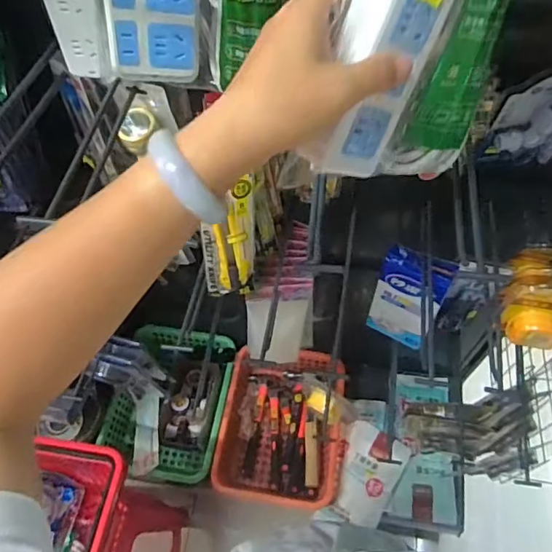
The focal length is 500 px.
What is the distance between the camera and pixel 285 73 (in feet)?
0.81

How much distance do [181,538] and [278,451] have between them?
0.33 meters

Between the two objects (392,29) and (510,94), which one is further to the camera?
(510,94)

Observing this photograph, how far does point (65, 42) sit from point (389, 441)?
1085 millimetres

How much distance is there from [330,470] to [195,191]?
3.410 feet

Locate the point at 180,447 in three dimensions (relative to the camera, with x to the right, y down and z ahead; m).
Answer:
(-0.241, 0.436, 1.266)

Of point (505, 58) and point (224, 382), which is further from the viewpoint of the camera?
point (224, 382)

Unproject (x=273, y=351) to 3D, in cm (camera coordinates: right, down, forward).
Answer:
(-0.4, 11.9, 78.5)

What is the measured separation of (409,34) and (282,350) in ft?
1.88

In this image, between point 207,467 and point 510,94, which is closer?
point 510,94

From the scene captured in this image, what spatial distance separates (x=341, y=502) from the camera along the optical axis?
115.2 cm

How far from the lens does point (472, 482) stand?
1.20 m

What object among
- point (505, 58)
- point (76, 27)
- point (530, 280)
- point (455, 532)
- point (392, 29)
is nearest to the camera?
point (392, 29)

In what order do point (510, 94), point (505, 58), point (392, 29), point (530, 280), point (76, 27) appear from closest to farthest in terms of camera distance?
1. point (392, 29)
2. point (76, 27)
3. point (510, 94)
4. point (505, 58)
5. point (530, 280)

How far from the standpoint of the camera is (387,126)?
31.8 centimetres

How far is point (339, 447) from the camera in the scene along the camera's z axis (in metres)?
1.21

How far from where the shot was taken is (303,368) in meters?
1.34

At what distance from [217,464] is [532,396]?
705 mm

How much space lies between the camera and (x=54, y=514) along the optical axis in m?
0.85

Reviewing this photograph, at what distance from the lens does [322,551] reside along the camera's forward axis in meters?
0.48

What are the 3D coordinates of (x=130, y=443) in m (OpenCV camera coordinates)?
(-0.373, 0.431, 1.279)

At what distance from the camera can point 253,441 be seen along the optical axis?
50.14 inches

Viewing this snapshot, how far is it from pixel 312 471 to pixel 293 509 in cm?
9.5
